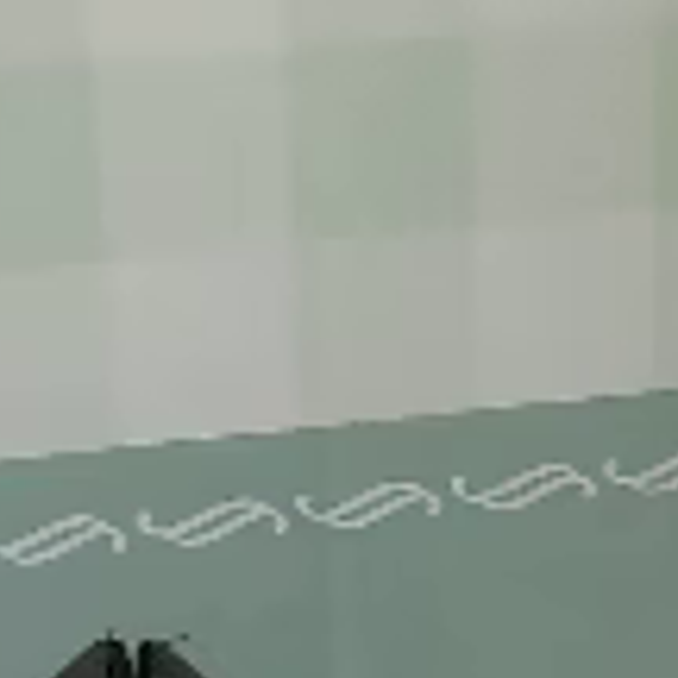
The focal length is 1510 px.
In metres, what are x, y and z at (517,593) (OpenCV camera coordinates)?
(0.039, 0.056, 0.338)

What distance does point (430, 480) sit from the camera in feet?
1.08

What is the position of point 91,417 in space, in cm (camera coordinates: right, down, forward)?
(-5.1, 1.6, 30.7)

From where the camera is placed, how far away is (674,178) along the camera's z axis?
33.1 centimetres

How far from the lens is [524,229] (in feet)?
1.06

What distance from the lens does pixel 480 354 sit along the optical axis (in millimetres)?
326

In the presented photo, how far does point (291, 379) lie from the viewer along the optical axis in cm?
31.7

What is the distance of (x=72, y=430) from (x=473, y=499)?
89 mm

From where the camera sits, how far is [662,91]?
0.33 meters

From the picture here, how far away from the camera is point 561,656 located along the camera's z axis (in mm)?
343

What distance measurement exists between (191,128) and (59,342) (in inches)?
1.97

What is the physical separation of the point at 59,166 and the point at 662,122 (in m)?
0.13

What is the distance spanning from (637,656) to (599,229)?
0.10m

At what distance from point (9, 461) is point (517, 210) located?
11.7 cm

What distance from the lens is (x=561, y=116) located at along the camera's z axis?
322 mm

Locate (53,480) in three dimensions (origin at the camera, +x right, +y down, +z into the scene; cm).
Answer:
(-5.9, 2.9, 30.7)

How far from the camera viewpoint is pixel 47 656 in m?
0.31
